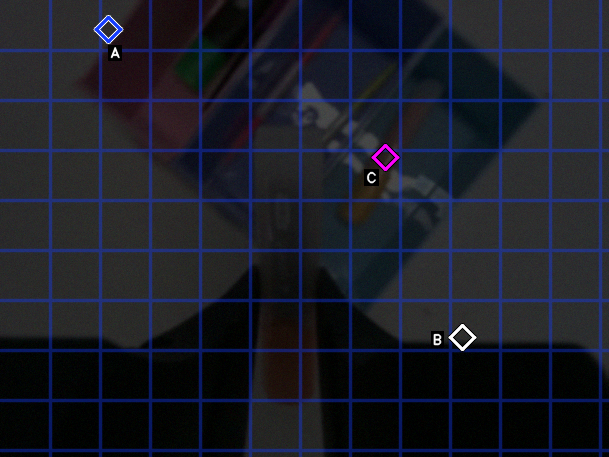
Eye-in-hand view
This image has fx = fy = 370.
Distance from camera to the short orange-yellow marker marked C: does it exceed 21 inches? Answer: No
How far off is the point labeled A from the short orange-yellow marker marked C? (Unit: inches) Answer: 9
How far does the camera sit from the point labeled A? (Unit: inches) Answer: 11
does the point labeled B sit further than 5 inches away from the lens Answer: Yes
